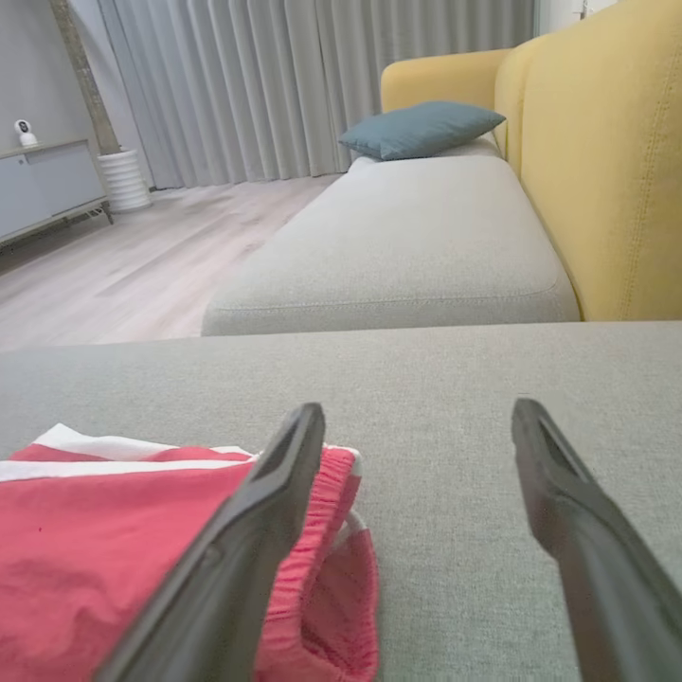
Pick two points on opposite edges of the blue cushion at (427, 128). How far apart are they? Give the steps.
True size ~ 51.3 cm
Edge pixels: (352, 149), (491, 111)
Size in pixels = sqrt((491 - 352)**2 + (149 - 111)**2) = 144 px
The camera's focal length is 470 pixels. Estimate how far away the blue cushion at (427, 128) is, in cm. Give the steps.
Depth = focal length * true size / size in pixels = 470 * 51.3 / 144 = 167.4 cm
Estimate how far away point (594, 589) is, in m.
0.066
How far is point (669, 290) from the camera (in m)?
0.534
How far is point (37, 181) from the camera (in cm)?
231.2
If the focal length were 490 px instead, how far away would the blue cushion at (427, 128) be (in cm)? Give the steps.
Depth = focal length * true size / size in pixels = 490 * 51.3 / 144 = 174.6 cm
